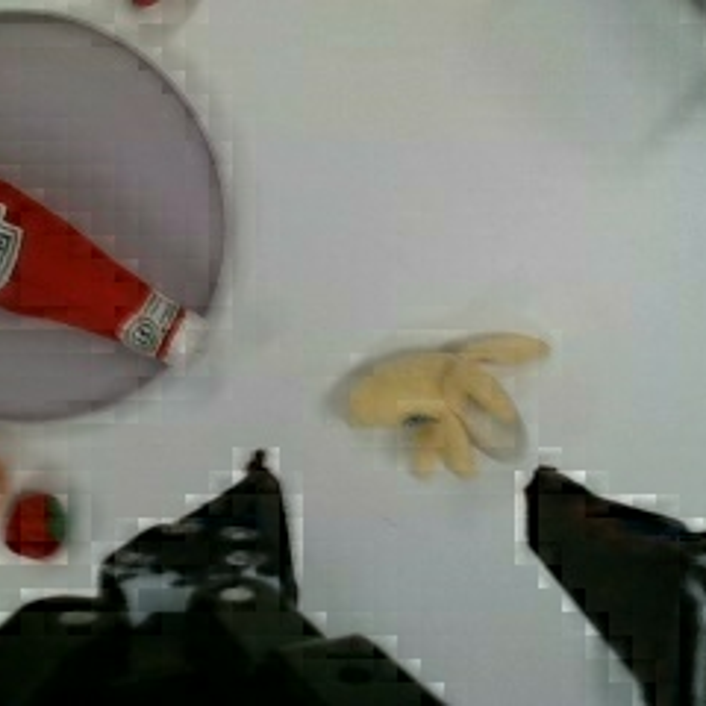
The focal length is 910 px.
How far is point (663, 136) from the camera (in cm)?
60.6
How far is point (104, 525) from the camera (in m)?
0.58
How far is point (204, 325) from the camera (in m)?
0.57
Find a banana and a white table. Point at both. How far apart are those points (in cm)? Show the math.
Banana: pixel (442, 398), depth ≈ 58.2 cm
White table: pixel (480, 177), depth ≈ 60.0 cm
Difference in the image plane ≈ 14.8 cm
Depth difference = 60.0 - 58.2 = 1.8 cm
Straight-line distance = √(difference in the image plane² + depth difference²) = √(14.8² + 1.8²) = 14.9 cm
